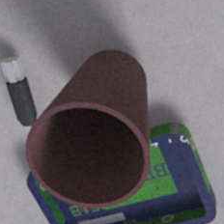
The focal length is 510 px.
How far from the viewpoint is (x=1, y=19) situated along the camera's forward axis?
34.1 centimetres

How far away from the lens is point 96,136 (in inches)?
13.07

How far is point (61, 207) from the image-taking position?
1.334 ft

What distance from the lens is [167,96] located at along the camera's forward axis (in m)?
0.350

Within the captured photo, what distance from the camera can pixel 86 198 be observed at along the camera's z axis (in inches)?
11.28

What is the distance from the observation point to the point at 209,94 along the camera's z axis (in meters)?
0.345

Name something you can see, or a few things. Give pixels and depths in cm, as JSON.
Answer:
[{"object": "tray", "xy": [147, 213], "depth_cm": 39.7}, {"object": "cup", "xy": [95, 139], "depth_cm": 32.9}, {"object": "plug", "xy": [19, 91], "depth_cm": 35.1}]

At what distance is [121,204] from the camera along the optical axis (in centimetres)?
39.7
